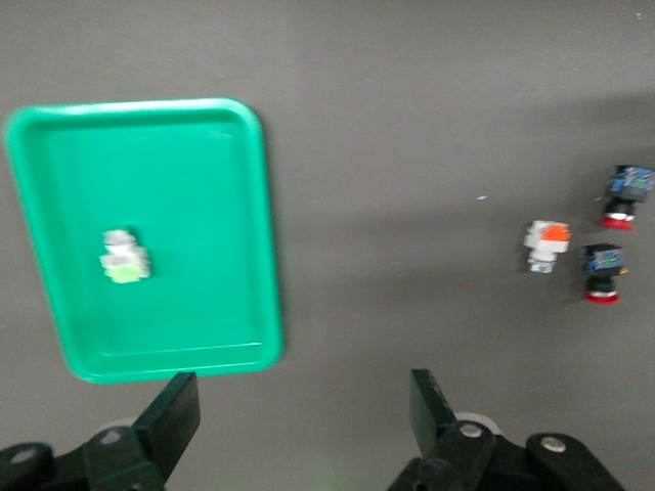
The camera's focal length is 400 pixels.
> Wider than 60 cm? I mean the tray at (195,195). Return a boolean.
False
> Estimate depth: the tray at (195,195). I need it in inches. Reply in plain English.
In this image, the depth of the tray at (195,195) is roughly 18.5 in.
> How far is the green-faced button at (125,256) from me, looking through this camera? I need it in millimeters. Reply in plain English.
The green-faced button at (125,256) is at a depth of 454 mm.
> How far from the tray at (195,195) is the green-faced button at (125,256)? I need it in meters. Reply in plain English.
The vector from the green-faced button at (125,256) to the tray at (195,195) has a length of 0.106 m.
